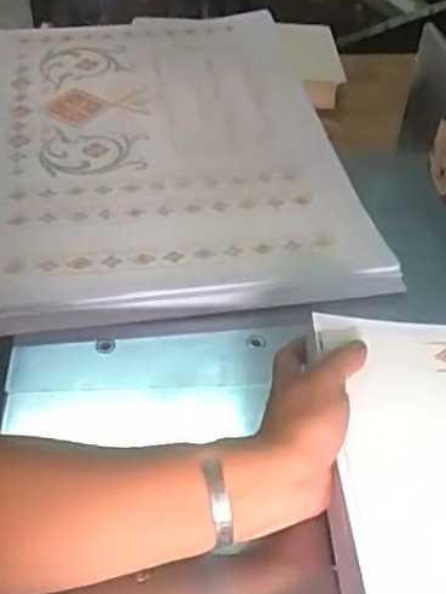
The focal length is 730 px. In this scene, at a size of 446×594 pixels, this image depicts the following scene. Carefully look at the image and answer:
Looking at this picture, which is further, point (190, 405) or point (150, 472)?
point (190, 405)

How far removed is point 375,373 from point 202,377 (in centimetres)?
16.4

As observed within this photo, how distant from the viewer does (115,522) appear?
0.439 metres

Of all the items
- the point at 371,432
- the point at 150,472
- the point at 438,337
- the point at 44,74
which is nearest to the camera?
the point at 150,472

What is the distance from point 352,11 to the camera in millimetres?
1360

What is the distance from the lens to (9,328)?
647mm

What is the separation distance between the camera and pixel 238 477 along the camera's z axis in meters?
0.460

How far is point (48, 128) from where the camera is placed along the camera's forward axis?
0.852 m

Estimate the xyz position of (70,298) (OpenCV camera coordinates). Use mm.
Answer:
(-134, 1, 647)

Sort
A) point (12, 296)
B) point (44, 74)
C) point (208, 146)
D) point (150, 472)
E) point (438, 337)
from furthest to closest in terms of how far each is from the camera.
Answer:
point (44, 74), point (208, 146), point (12, 296), point (438, 337), point (150, 472)

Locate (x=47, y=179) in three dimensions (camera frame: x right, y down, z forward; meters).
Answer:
(-0.189, -0.127, 0.787)

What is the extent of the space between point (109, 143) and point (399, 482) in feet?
1.747

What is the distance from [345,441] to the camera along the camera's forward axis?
502 mm

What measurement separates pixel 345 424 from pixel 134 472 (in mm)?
145

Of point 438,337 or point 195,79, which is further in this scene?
point 195,79

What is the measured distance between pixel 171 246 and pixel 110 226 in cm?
6.8

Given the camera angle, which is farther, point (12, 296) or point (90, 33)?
point (90, 33)

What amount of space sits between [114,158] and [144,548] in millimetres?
491

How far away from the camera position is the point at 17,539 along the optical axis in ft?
1.363

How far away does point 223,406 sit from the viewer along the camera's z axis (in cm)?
63.7

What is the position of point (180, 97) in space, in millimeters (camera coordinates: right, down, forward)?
(-53, -251, 913)

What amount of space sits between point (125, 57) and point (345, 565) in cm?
73.5

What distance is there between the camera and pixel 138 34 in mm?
1026
